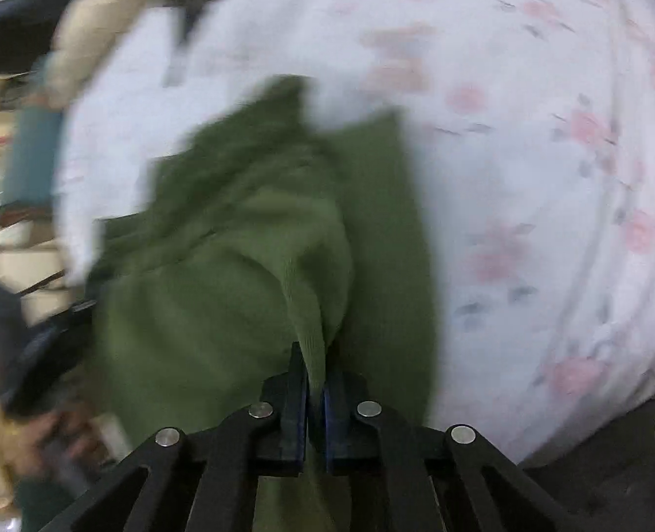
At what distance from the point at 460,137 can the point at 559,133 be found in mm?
64

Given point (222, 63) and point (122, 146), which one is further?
point (122, 146)

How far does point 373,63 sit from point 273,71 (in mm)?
107

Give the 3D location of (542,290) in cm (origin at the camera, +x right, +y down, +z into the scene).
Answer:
(11.4, 1.2, 13.1)

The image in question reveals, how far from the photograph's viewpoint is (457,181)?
0.528 feet

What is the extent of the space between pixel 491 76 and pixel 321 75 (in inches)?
5.21

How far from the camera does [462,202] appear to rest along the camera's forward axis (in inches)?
6.29

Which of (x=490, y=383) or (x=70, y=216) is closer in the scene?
(x=490, y=383)

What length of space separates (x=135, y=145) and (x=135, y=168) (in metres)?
0.045

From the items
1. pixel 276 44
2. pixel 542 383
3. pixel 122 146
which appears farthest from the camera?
pixel 122 146

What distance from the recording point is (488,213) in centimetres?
15.1

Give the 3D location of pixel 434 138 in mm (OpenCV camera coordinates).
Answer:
(66, -78, 167)

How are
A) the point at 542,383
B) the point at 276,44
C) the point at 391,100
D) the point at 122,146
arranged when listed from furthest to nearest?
the point at 122,146
the point at 276,44
the point at 391,100
the point at 542,383

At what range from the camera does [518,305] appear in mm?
139

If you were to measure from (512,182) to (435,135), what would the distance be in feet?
0.180

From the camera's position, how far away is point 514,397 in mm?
137

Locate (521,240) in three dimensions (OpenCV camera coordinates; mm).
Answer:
(105, -14, 139)

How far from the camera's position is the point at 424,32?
0.165 meters

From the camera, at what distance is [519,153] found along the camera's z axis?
13.9 centimetres

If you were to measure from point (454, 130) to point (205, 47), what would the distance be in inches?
13.59

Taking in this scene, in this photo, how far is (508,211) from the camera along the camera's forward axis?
144mm

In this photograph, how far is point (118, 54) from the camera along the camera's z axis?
487 millimetres
